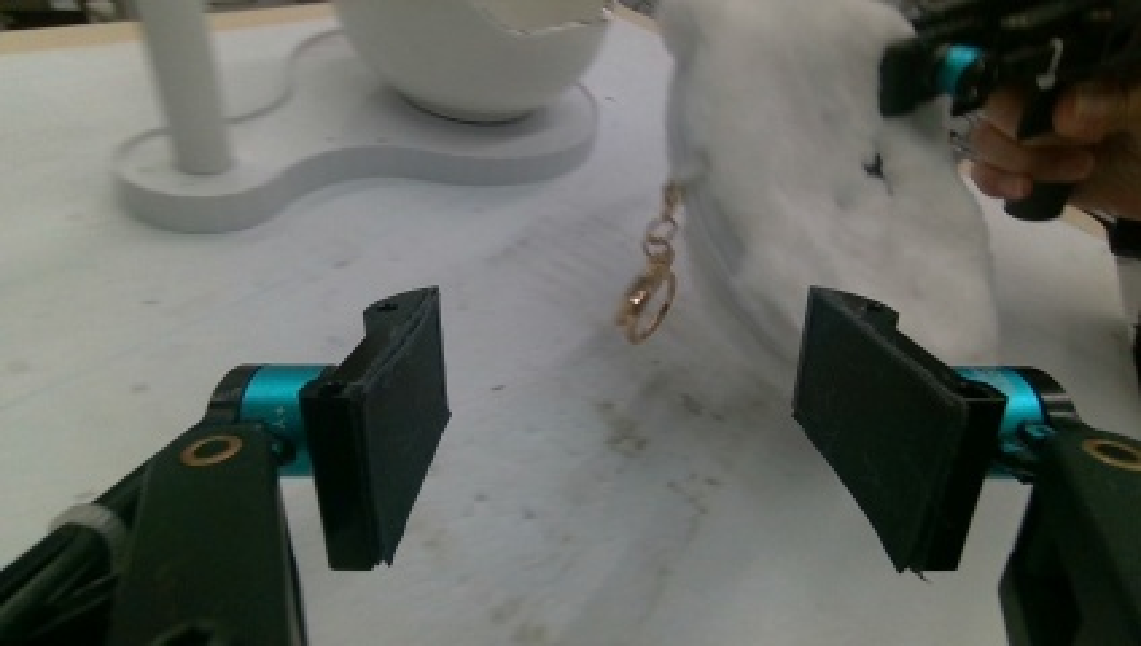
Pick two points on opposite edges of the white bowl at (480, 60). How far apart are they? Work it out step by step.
Actual span ≈ 10.4 cm
Edge pixels: (367, 60), (590, 60)
Span in pixels = 590 - 367 = 223 px
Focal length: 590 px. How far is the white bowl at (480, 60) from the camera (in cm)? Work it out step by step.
Depth = focal length · actual span / span in pixels = 590 · 10.4 / 223 = 27.5 cm
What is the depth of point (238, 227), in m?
0.221
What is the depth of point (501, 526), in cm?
16.0
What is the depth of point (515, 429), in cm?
18.5
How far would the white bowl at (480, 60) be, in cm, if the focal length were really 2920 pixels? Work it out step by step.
Depth = focal length · actual span / span in pixels = 2920 · 10.4 / 223 = 136.2 cm
